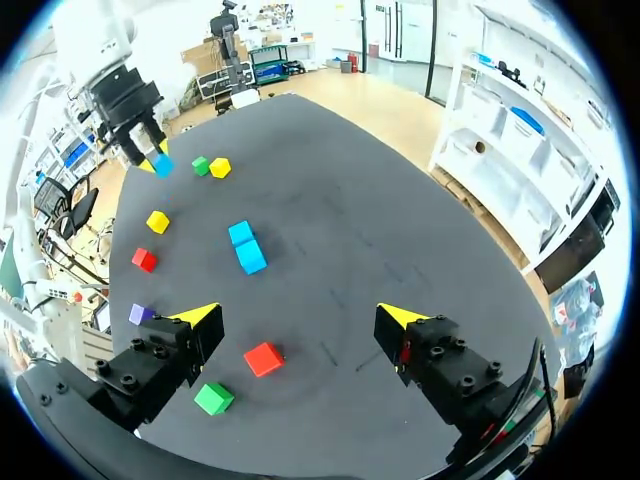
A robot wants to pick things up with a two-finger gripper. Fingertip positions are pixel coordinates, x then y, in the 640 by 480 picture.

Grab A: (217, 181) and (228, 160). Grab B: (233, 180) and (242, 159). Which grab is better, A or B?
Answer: A

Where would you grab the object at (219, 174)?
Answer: [[208, 171], [235, 168]]

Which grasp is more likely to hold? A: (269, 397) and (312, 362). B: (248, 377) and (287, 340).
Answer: B

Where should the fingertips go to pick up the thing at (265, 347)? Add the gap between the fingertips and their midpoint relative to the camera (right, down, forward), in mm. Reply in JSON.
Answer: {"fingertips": [[249, 370], [287, 348]], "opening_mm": 54, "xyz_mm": [-44, 146, 209]}

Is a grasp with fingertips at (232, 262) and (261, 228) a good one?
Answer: Yes

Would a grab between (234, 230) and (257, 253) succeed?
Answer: No

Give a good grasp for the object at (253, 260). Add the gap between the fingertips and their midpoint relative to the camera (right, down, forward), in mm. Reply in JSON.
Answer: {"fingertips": [[232, 257], [265, 242]], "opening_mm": 52, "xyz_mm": [-82, 25, 295]}

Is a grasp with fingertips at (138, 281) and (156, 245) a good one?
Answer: Yes

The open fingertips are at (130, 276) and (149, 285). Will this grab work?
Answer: No

